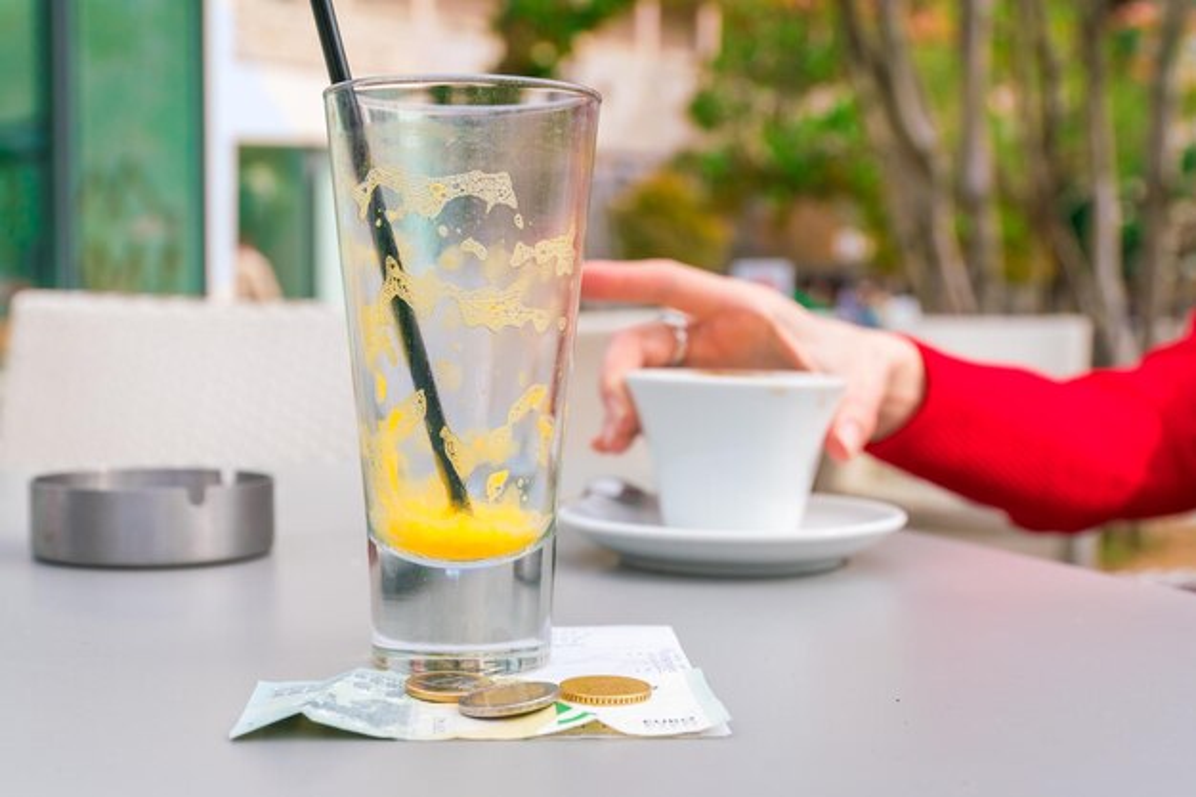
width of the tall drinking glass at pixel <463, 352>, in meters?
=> ~0.063 meters
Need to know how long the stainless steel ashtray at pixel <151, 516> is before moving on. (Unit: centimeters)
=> ~8.7 centimeters
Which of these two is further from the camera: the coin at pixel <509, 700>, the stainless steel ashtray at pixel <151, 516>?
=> the stainless steel ashtray
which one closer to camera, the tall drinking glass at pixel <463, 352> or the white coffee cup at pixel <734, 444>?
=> the tall drinking glass
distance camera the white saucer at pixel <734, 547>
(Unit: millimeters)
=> ~818 millimeters
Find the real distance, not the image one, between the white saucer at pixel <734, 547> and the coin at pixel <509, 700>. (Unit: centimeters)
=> ~20.9 centimeters
